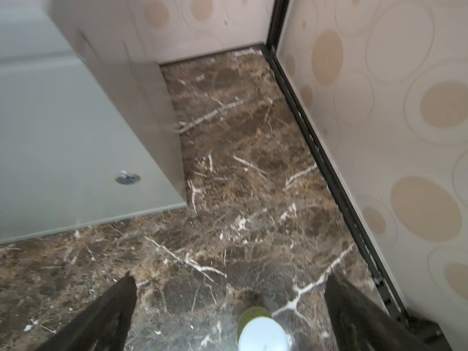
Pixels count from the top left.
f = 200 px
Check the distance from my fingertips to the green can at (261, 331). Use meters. Around 0.258 meters, I'd say.
